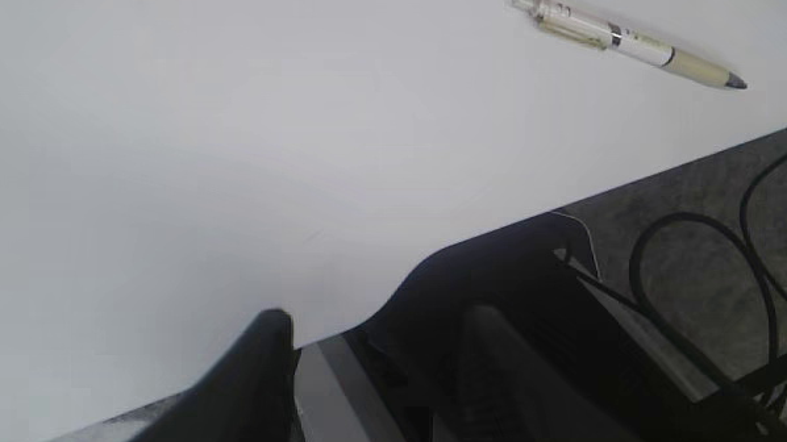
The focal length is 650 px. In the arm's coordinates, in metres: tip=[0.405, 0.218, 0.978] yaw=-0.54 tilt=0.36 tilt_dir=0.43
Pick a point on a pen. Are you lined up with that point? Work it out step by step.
Pen: pixel (623, 40)
Going straight down, the gripper lands at: (287, 219)
Error right in the picture ≈ 0.181 m
Error up in the picture ≈ 0.095 m
Picture right, in the arm's axes = (cos(yaw), sin(yaw)) = (cos(-0.54), sin(-0.54)) = (0.858, -0.514)
Picture up, in the arm's axes = (-sin(yaw), cos(yaw)) = (0.514, 0.858)
Move = error right × picture right + error up × picture up = 0.181 × (0.858, -0.514) + 0.095 × (0.514, 0.858) = (0.204, -0.012) m
New position = tip + move = (0.405, 0.218) + (0.204, -0.012) = (0.609, 0.206) m
Length of the move = √(0.204² + (-0.012)²) = 0.204 m
Lined up (within 0.02 m)? 0.204 ≥ 0.02, so no
